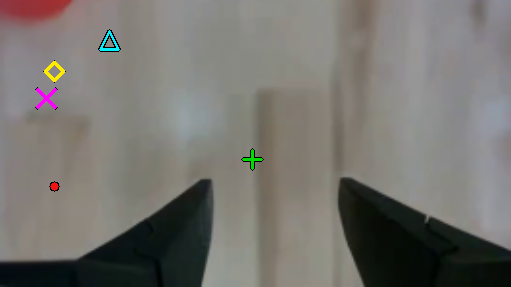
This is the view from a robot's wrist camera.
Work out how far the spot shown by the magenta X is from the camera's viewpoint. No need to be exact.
0.16 m.
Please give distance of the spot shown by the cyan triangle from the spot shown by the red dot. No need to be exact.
0.08 m.
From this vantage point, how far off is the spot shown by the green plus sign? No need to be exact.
0.17 m.
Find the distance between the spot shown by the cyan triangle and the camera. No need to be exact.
0.16 m.
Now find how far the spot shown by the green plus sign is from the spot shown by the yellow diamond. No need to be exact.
0.11 m.
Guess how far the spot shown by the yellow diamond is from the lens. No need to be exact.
0.16 m.
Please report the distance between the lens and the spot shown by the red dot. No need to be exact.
0.16 m.
